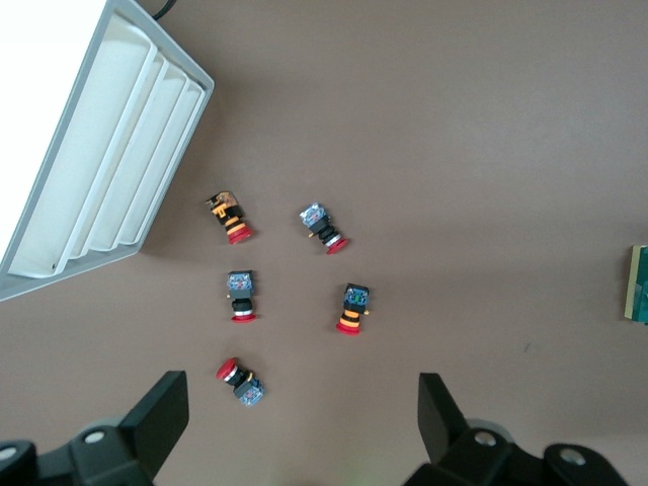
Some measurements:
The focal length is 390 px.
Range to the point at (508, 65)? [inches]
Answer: 23.0 in.
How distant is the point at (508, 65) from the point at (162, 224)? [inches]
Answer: 22.8 in.
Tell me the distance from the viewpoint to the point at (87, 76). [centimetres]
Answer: 31.4 cm.
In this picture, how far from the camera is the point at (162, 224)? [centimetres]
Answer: 60.7 cm.
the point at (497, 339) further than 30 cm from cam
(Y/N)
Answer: Y.
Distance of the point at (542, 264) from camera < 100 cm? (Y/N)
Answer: Y.
